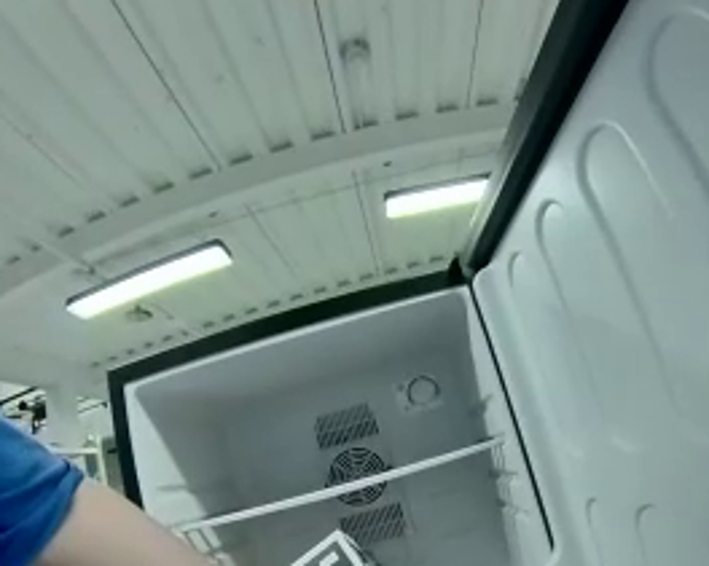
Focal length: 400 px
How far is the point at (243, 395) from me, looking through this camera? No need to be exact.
Maybe 0.5 m.
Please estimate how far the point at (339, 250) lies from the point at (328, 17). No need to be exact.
The distance is about 2.0 m.
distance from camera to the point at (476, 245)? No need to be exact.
Its depth is about 0.3 m.
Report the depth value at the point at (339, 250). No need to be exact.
Looks like 3.6 m.
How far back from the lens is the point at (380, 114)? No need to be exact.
About 2.4 m from the camera.
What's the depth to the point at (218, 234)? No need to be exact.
I'd say 3.0 m.
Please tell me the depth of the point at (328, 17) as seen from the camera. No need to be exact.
Estimated at 1.8 m.
